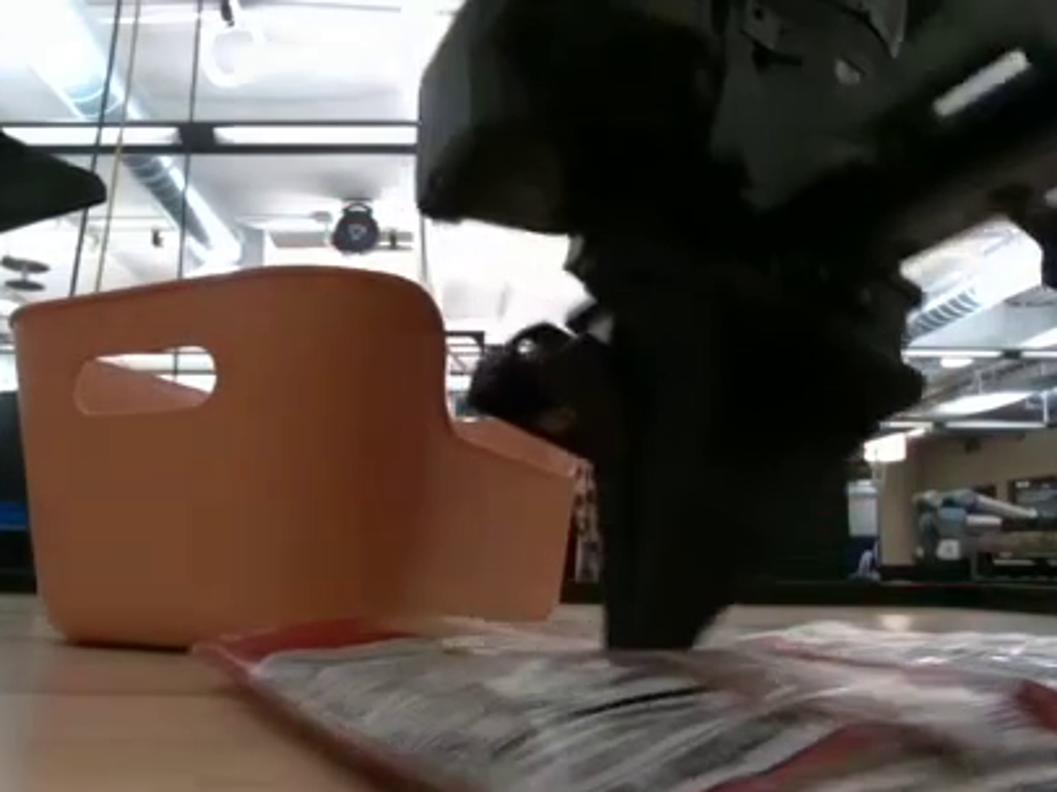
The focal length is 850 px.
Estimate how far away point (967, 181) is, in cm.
13.8
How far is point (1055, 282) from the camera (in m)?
0.15
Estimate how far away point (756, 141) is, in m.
0.18
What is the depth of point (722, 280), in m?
0.16
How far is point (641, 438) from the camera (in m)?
0.19
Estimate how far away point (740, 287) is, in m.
0.16
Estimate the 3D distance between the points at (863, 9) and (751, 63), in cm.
4.0
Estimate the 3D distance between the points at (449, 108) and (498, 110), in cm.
2.1
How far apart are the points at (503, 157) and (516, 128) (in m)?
0.01
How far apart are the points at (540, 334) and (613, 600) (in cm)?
9.6
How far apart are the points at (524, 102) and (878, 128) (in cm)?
6.4
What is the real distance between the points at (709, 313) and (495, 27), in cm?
6.9
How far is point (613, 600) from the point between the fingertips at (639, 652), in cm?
1.2
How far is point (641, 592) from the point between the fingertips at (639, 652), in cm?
1.4
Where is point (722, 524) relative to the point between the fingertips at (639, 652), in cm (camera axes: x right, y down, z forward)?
1.6, -2.6, -0.2
